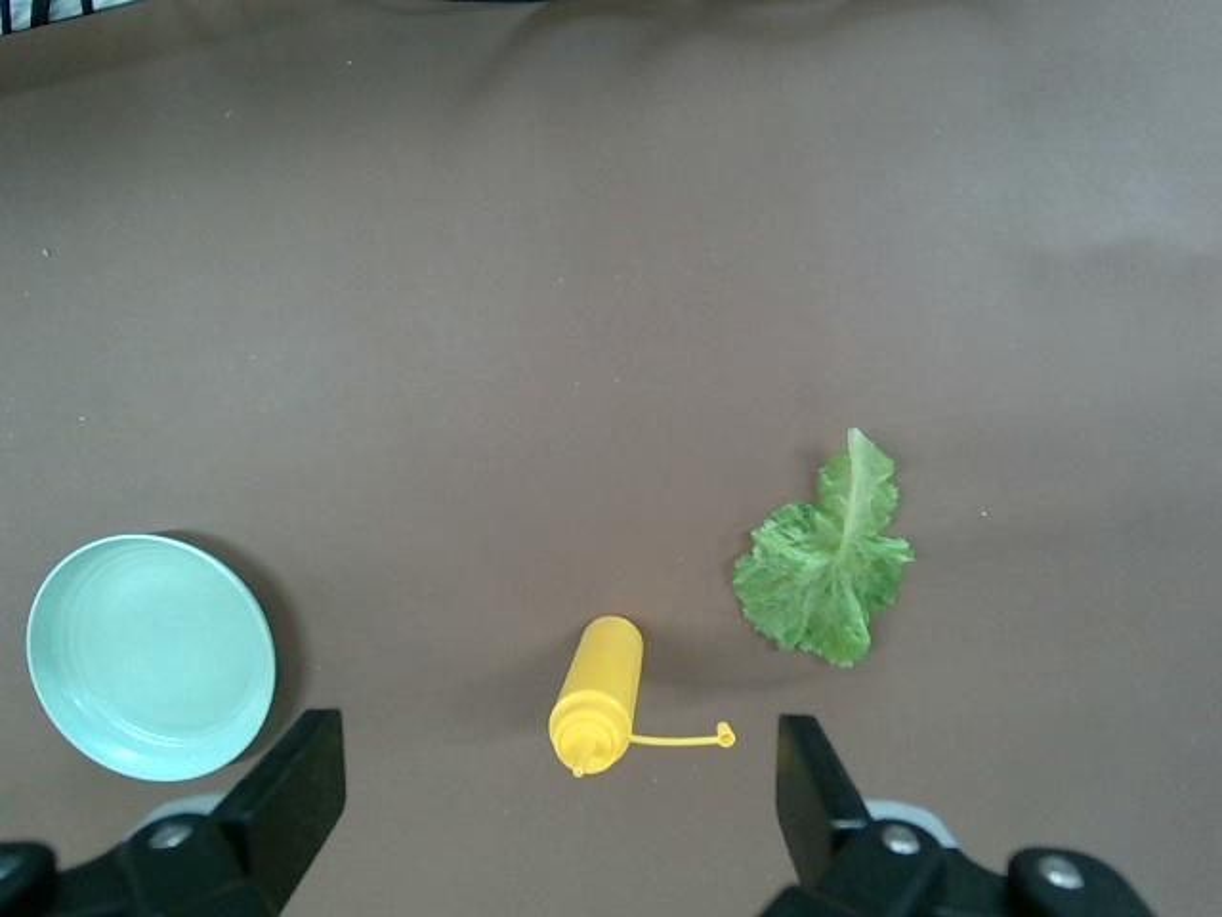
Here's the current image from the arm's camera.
> Compared with the yellow squeeze bottle, is the green lettuce leaf on the right or the left in the picture?
a. right b. left
a. right
> Against the mint-green plate at (x=149, y=658), is the yellow squeeze bottle positioned right or left in this shot?
a. left b. right
b. right
> Do you think the mint-green plate at (x=149, y=658) is too wide for the gripper fingers if they open to 30 cm?
a. Yes b. No
b. No
